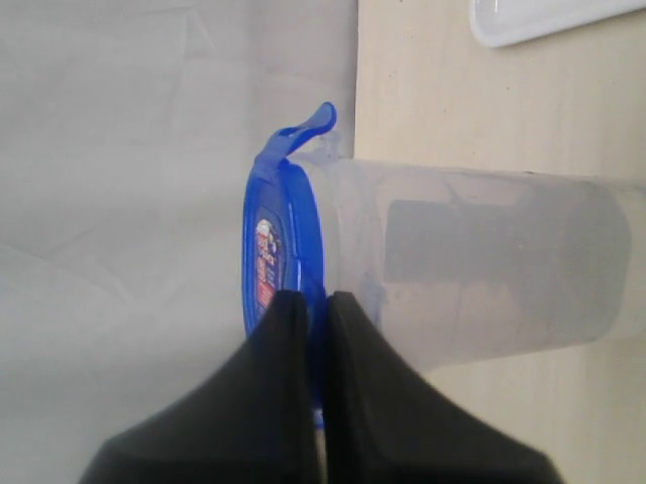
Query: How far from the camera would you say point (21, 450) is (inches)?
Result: Somewhere near 18.5in.
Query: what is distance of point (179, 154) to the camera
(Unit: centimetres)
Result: The depth is 49.9cm.
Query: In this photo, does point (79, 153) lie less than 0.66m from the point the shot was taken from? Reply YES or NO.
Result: YES
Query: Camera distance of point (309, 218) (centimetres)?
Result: Estimated at 12.9cm.
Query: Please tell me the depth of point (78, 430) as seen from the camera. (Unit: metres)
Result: Its depth is about 0.485m.
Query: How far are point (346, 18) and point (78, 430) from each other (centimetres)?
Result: Close to 49.7cm.
